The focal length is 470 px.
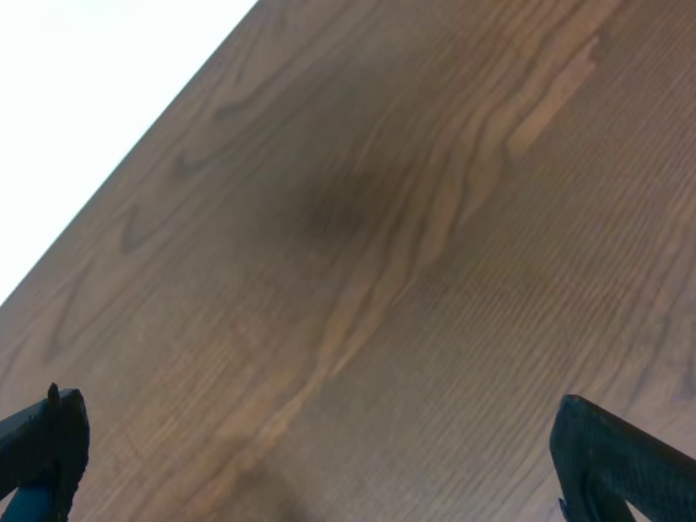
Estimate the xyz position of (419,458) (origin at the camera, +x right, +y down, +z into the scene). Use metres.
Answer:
(0.050, 0.139, 0.333)

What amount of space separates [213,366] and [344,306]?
12.7cm

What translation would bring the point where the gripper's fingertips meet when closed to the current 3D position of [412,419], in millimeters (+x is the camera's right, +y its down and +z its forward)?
(52, 80, 248)

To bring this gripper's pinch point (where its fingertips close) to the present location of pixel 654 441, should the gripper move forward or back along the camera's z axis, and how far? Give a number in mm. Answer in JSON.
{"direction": "back", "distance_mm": 18}

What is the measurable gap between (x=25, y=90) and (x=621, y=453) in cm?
50.3

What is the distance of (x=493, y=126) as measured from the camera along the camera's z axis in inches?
15.39

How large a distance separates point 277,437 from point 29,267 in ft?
1.182

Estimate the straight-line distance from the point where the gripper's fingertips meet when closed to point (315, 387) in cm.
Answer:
28.4

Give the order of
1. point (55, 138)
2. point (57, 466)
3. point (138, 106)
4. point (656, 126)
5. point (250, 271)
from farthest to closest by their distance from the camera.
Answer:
1. point (138, 106)
2. point (55, 138)
3. point (250, 271)
4. point (656, 126)
5. point (57, 466)

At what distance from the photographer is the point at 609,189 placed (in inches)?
13.74

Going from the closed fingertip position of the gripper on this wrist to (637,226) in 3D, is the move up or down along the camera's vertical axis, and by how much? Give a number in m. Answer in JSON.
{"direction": "up", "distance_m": 0.058}

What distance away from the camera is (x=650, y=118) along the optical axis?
356 mm

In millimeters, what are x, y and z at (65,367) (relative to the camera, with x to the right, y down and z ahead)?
(-283, 107, 453)

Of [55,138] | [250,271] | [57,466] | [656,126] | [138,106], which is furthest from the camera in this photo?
[138,106]

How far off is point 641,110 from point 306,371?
321 millimetres

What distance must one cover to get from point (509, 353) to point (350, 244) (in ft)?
0.491

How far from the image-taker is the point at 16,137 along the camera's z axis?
420 mm

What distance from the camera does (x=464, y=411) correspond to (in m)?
0.334

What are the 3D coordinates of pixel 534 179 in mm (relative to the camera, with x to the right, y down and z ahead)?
(142, -63, 368)

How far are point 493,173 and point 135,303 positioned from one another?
350 mm

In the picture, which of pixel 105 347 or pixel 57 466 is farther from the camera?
pixel 105 347

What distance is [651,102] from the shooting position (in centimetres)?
35.9

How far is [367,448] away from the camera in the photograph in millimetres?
346

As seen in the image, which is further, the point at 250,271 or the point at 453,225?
the point at 250,271

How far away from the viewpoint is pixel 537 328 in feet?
1.101

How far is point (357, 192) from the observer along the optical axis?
16.21 inches

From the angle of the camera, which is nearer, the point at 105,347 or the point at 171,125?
the point at 105,347
